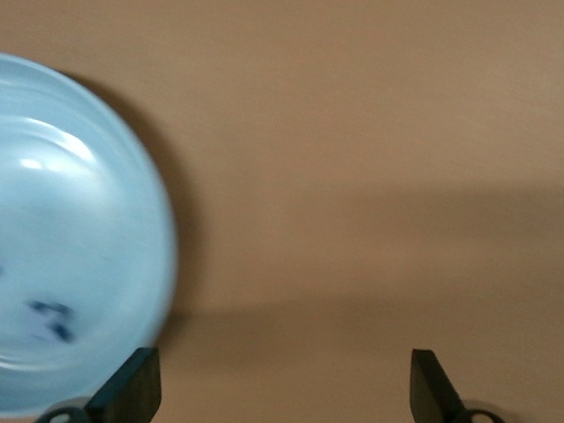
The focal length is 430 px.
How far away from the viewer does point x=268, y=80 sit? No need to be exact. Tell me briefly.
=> Roughly 0.24 meters.
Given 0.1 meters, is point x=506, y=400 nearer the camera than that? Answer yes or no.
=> no
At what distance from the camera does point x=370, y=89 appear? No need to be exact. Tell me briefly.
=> Close to 0.24 meters.
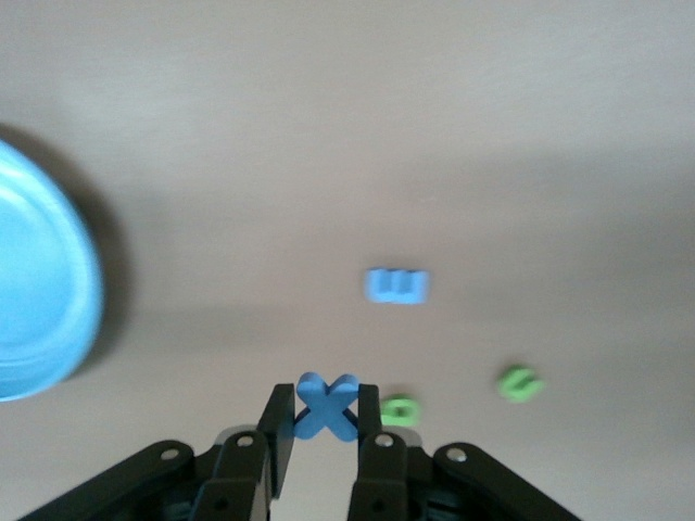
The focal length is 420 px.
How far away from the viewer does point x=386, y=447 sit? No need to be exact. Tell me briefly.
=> Roughly 0.11 meters.
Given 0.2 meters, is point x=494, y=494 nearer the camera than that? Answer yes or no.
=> yes
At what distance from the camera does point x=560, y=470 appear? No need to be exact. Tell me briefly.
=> Close to 0.35 meters.
